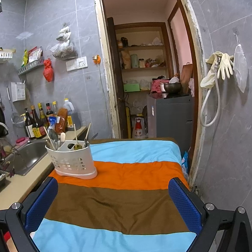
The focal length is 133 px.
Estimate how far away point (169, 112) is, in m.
1.250
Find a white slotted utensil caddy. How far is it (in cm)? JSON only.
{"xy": [73, 160], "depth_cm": 43.6}
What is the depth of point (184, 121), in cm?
127.0
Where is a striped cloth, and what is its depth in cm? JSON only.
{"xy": [113, 208], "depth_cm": 32.7}
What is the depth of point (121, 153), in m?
0.586
